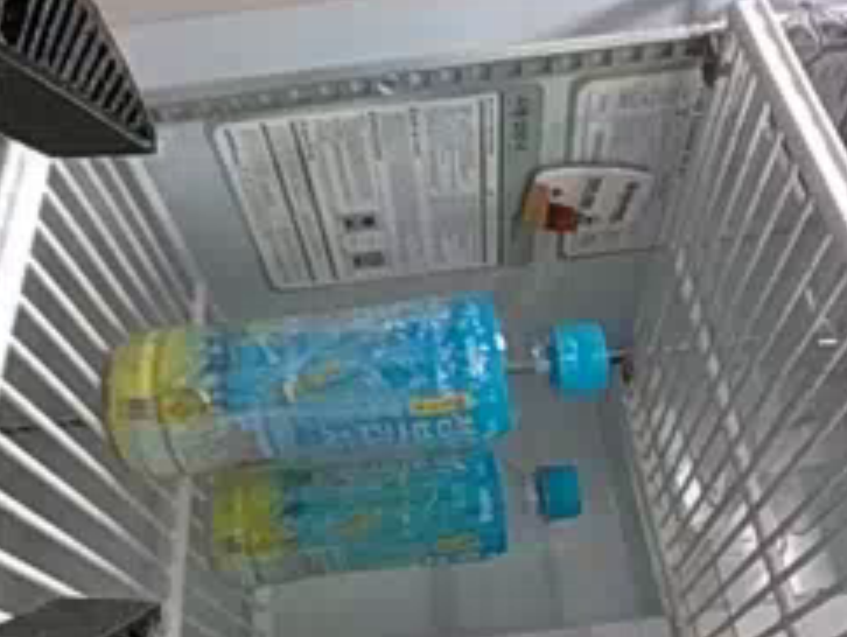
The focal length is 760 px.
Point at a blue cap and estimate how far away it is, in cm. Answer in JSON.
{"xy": [579, 344], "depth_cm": 32.0}
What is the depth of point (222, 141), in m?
0.373
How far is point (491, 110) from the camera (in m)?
0.372
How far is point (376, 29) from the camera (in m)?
0.330
